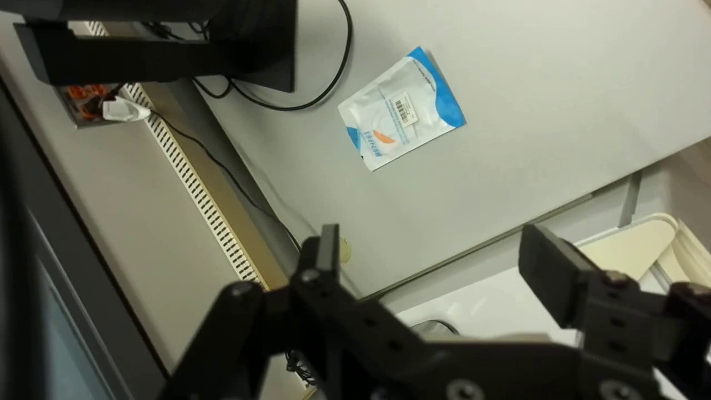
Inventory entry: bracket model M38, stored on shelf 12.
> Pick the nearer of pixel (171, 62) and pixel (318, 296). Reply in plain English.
Pixel (318, 296) sits closer.
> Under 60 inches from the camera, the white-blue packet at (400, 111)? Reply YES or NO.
YES.
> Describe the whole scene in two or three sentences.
The photo looks down at a tilted angle on a pale desk with a white and blue packet on it, along with a black stand and some black cables. A perforated strip and a pale ledge run along one side, next to a dark-framed window or panel. Dark gripper fingers are in the foreground, with a white container partly visible behind them.
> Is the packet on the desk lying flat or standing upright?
The packet is lying flat on the desk.
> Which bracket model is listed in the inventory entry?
The bracket model listed is M38.
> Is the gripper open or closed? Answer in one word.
Open
